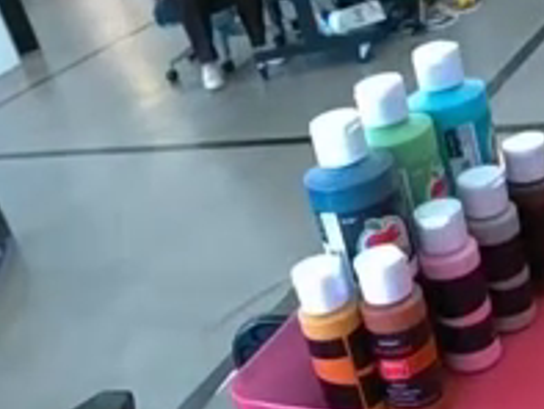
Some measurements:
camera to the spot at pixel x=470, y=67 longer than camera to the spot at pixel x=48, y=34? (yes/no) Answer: no
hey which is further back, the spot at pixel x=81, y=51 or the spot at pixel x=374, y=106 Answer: I'd go with the spot at pixel x=81, y=51.
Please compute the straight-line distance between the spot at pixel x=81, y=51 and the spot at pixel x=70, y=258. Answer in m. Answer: Close to 3.24m.
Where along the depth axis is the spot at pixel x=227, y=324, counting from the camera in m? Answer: Depth: 2.39m.
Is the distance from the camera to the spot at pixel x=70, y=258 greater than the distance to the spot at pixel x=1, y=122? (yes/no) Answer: no
